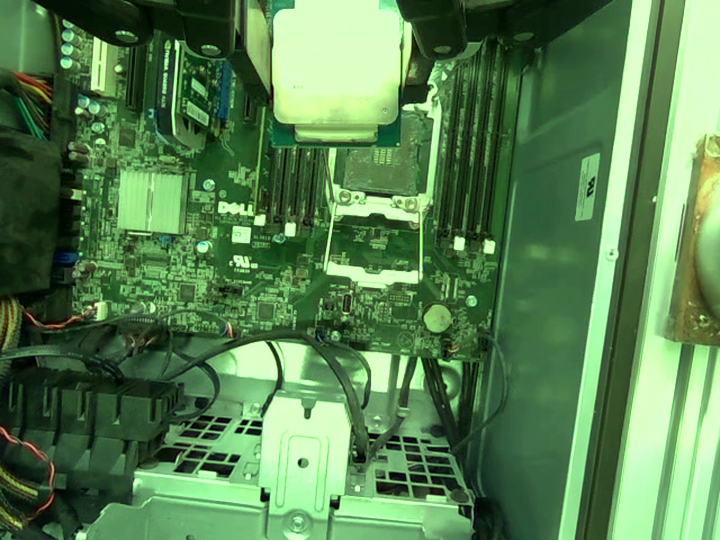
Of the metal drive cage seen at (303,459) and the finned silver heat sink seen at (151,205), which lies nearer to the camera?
The metal drive cage
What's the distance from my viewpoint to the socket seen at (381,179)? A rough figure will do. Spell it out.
Thirty-one centimetres
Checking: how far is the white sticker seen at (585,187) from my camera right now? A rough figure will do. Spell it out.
Twenty-one centimetres
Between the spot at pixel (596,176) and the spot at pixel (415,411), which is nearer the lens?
The spot at pixel (596,176)
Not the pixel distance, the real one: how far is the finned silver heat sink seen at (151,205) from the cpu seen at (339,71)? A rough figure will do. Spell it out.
Twenty-one centimetres
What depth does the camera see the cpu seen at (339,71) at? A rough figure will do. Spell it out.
Fifteen centimetres
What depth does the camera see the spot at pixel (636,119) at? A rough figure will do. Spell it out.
Seventeen centimetres
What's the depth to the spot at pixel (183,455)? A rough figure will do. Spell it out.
Twenty-seven centimetres
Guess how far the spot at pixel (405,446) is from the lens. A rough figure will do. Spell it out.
Thirty-two centimetres
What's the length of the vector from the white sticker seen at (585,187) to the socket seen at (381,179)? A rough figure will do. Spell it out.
Fourteen centimetres
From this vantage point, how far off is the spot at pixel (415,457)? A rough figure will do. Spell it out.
Thirty centimetres
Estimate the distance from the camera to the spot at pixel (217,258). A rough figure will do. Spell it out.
Thirty-two centimetres
